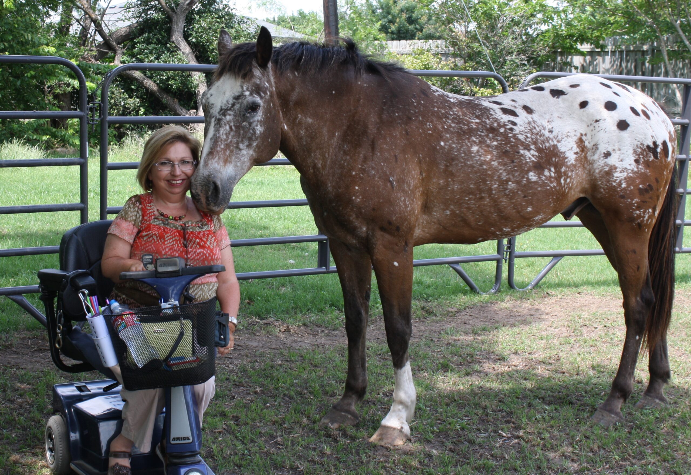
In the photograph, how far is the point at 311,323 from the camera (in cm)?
445

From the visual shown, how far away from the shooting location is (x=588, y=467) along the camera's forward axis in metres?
2.59

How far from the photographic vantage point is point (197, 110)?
14.0 metres

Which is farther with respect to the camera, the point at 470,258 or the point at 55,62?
the point at 470,258

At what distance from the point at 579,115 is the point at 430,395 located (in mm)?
1714

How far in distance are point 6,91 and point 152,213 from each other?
7.40 meters

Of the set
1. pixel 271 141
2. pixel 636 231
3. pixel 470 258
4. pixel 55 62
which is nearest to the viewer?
pixel 271 141

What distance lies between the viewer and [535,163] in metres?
2.96

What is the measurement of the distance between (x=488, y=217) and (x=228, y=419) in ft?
5.49

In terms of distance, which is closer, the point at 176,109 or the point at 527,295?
the point at 527,295

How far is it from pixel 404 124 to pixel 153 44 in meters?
15.0

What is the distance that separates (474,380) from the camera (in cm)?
350

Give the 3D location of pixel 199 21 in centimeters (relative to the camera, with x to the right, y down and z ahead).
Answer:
(-396, -584, 1580)

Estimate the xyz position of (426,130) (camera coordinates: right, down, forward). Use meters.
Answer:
(0.39, -0.51, 2.80)

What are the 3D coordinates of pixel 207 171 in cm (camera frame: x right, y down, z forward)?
(-53, -25, 225)

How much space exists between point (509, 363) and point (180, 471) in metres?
2.45

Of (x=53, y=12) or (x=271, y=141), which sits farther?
(x=53, y=12)

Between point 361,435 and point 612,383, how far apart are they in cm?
141

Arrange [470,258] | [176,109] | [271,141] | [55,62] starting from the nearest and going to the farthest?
[271,141] < [55,62] < [470,258] < [176,109]

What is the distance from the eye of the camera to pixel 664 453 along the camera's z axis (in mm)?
2688

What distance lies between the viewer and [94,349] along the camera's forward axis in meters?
2.05

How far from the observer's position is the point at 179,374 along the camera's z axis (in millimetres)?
1856

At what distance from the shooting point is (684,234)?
7617 mm
